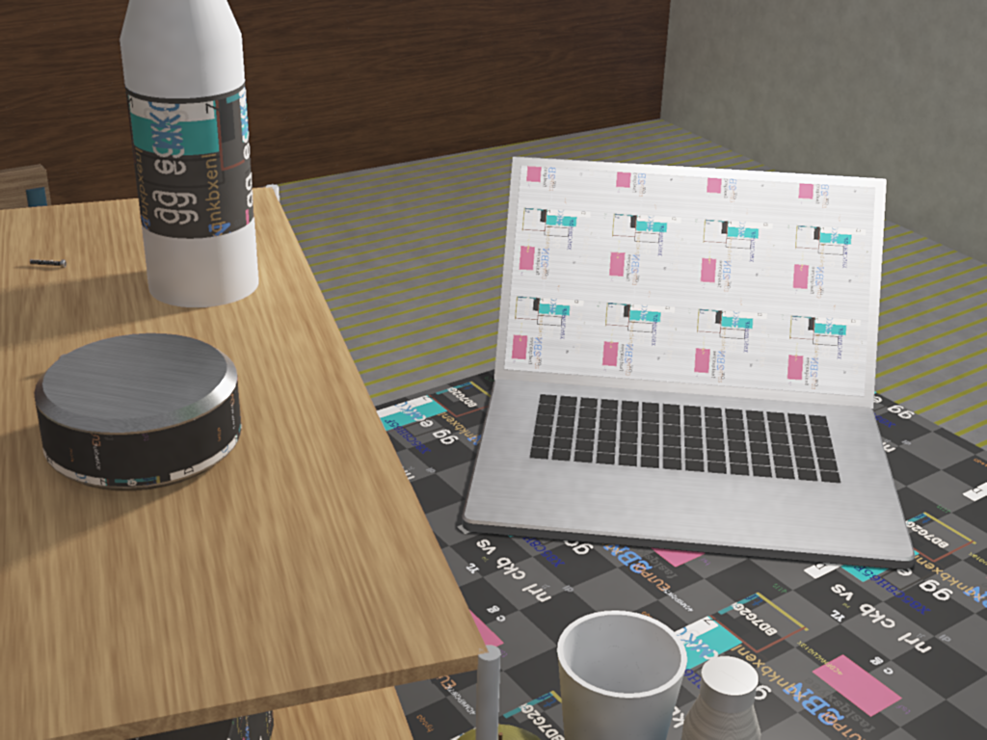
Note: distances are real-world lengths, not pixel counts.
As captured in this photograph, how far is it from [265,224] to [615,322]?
49.8cm

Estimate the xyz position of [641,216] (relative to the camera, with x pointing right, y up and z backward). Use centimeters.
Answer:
(14.2, 14.7, -122.6)

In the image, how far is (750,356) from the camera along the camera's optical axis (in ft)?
3.949

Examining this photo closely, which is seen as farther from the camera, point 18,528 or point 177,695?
point 18,528

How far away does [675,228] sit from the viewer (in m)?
1.222

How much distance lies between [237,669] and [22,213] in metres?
0.461

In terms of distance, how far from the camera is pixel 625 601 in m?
0.950

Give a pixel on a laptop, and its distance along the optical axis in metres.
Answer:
(690, 365), 1.207 metres

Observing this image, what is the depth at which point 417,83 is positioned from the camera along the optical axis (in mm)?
4392

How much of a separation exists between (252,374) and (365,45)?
3.774 meters

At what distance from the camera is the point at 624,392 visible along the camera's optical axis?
1.204m

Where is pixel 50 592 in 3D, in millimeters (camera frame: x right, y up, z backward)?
(-164, -82, -475)

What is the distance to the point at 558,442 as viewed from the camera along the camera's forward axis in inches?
44.10

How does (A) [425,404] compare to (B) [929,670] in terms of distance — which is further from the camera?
(A) [425,404]

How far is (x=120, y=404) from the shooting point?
0.528 m

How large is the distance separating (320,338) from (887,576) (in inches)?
21.18

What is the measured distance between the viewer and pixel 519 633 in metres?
0.915

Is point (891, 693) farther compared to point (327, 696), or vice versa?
point (891, 693)
